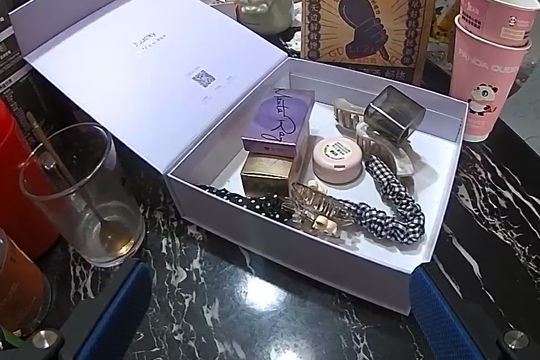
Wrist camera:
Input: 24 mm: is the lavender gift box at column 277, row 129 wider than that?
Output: Yes
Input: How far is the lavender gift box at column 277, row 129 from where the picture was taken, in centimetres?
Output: The lavender gift box at column 277, row 129 sits about 33.0 cm away.
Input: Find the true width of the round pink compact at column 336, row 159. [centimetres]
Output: My estimate is 4.6 cm.
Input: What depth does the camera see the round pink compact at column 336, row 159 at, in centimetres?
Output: Maybe 34.4 cm.
